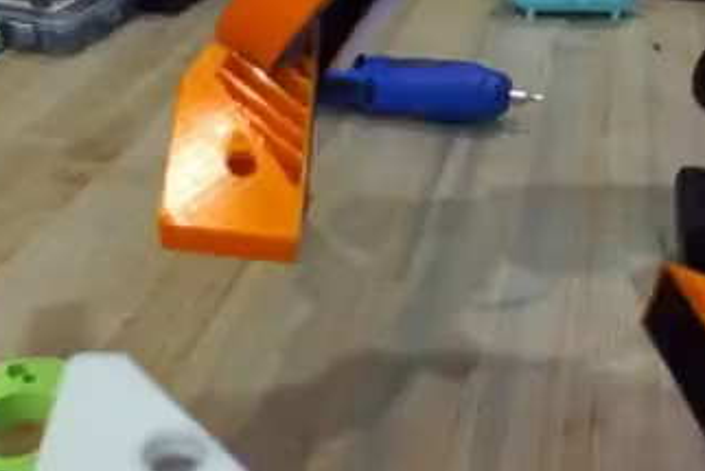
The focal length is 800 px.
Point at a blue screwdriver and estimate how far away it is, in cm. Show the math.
Location: (428, 88)
Edge pixels: (427, 120), (431, 59)
Size in the image = √((431 − 427)² + (120 − 59)²) = 61 px
True size ≈ 4.6 cm
Distance from the camera = focal length × true size ÷ size in the image = 800 × 4.6 ÷ 61 = 60.3 cm
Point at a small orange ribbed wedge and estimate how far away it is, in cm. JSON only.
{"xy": [237, 165], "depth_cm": 21.2}
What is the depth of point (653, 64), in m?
0.714
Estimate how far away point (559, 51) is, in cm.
73.6
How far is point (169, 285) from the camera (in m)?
0.459
